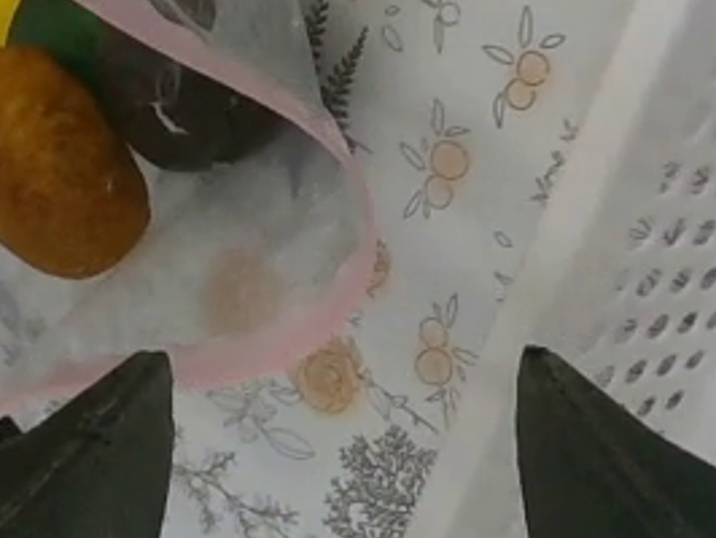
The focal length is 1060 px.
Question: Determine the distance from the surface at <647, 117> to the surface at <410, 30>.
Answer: Looks like 14.0 cm.

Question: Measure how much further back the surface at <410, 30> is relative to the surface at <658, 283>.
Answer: 9.2 cm more distance.

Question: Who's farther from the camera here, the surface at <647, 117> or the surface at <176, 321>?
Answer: The surface at <176, 321>, by depth.

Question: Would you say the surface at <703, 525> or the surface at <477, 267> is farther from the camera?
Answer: The farther one is the surface at <477, 267>.

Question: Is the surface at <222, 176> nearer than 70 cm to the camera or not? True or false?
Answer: True.

